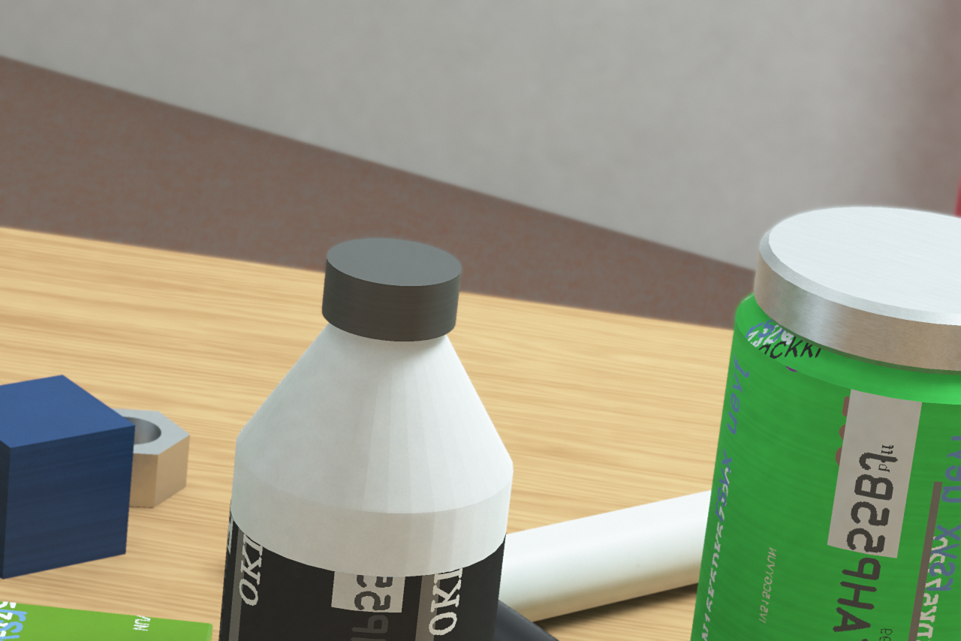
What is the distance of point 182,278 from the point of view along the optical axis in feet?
3.861

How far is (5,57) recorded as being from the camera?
368.9 cm

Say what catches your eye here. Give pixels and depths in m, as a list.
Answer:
- cube (61,476): 0.947 m

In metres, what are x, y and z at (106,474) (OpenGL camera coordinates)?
(-0.103, -0.042, -0.956)

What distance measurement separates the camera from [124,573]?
95.9cm

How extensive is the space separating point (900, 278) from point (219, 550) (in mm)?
255

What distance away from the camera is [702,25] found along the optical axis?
326.7 cm

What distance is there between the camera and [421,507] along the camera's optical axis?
0.757 m

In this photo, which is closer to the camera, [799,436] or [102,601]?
[799,436]

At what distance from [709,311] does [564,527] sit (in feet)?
7.362

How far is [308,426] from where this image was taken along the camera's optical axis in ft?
2.500

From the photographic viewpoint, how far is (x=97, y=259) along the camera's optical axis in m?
1.186

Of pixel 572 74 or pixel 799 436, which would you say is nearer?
pixel 799 436

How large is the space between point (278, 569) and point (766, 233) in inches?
5.87

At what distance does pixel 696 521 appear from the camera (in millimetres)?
975

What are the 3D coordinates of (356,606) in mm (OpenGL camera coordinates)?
(-27, -63, -763)

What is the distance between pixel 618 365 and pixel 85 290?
0.179m

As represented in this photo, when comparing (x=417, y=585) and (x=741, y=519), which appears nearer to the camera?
(x=417, y=585)
